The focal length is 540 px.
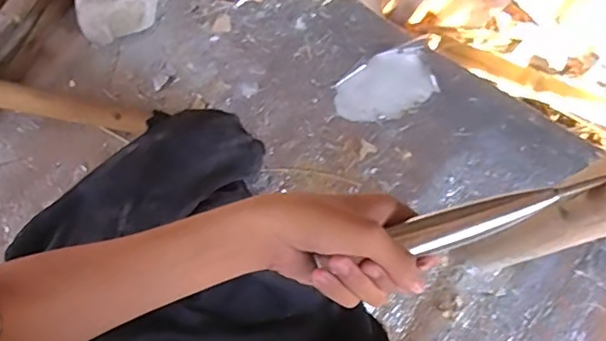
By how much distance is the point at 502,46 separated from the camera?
150.3 cm

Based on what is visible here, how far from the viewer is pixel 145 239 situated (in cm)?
39.7

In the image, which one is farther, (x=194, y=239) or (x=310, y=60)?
(x=310, y=60)

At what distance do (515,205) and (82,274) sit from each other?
1.072 feet

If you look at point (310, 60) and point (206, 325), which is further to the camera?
point (310, 60)

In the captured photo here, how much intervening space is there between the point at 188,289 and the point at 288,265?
0.083 metres

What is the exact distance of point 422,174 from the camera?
81.6cm

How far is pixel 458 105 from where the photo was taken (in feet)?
2.811

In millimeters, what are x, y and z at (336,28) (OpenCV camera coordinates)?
(49, -227, 907)

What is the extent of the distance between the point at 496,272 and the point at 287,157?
0.334 m

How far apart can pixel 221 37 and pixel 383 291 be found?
0.591 meters

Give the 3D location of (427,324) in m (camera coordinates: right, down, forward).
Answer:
(0.163, 0.209, 0.738)

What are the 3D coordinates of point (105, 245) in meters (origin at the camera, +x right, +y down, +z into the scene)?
(-0.154, 0.059, 0.399)

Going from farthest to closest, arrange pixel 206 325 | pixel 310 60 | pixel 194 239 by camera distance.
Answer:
pixel 310 60
pixel 206 325
pixel 194 239

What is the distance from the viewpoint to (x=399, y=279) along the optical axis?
40.2 centimetres

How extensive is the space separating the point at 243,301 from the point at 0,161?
17.11 inches

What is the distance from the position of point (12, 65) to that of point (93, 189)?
0.352 meters

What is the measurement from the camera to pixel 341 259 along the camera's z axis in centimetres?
39.7

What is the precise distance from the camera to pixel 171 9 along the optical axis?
0.897 metres

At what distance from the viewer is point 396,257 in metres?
0.395

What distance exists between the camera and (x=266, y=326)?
62.5 cm

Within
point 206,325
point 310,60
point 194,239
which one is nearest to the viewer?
point 194,239
